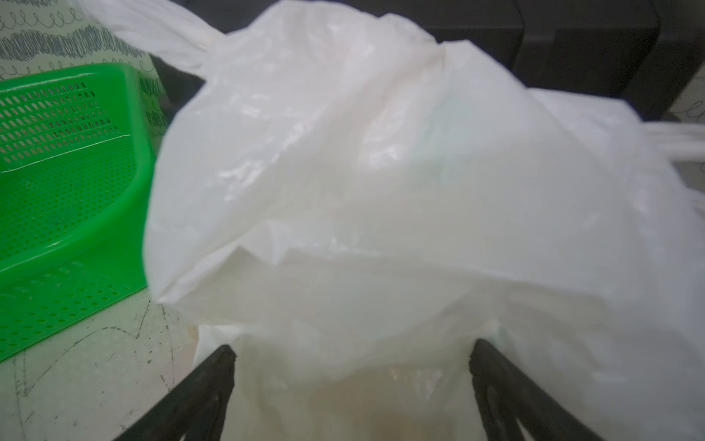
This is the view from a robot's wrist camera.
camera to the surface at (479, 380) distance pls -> 0.088 metres
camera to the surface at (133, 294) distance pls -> 0.227 metres
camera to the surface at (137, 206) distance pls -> 0.171 metres
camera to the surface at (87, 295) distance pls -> 0.191 metres
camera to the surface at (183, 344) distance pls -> 0.197 metres
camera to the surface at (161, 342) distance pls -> 0.198 metres
